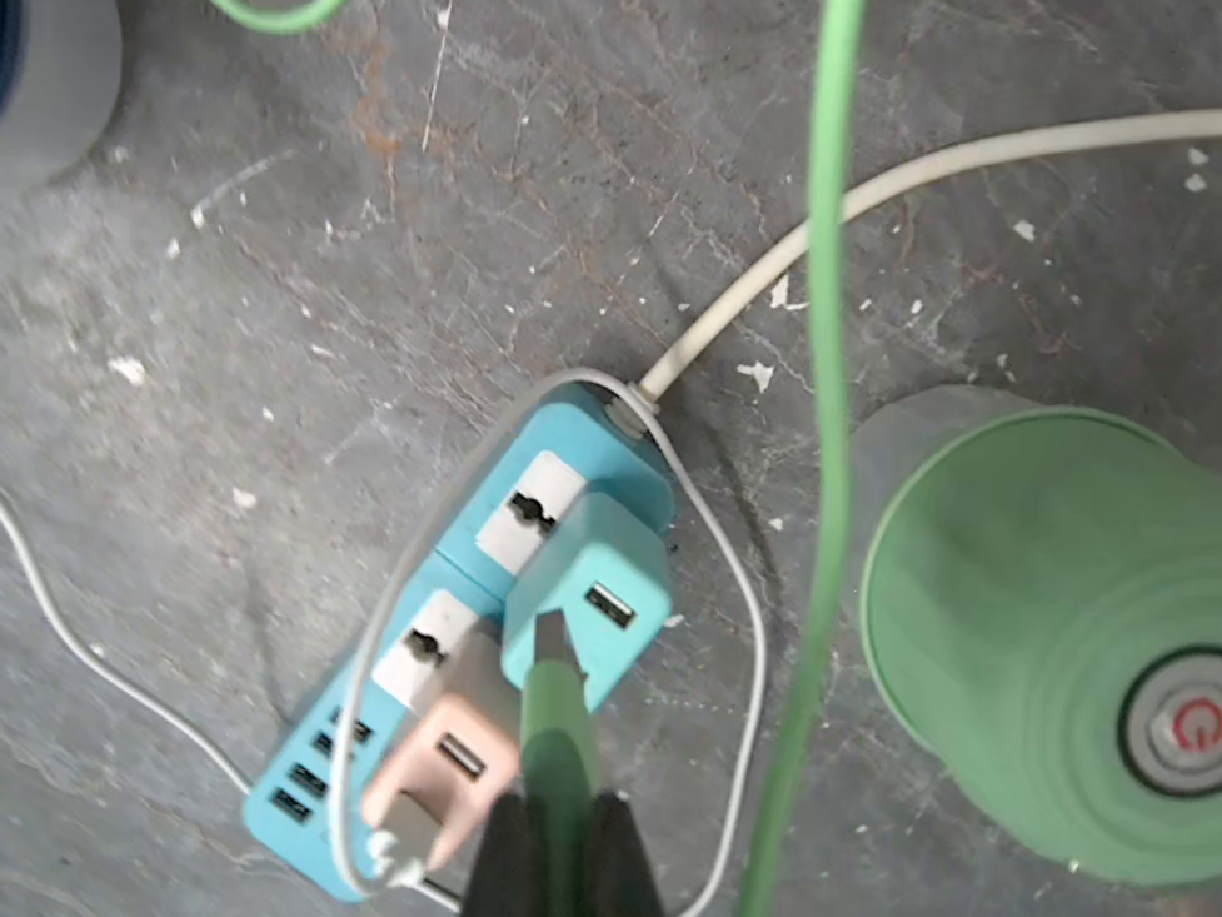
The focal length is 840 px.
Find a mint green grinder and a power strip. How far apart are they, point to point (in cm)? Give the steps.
Mint green grinder: pixel (1107, 627), depth ~ 15.6 cm
Power strip: pixel (564, 461), depth ~ 23.5 cm
Gap across the image ~ 10.4 cm
Depth gap = 23.5 - 15.6 = 7.9 cm
Straight-line distance = sqrt(gap across the image**2 + depth gap**2) = sqrt(10.4**2 + 7.9**2) = 13.1 cm
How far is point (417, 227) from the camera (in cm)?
25.6
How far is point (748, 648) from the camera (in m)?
0.275
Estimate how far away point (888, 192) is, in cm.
25.2
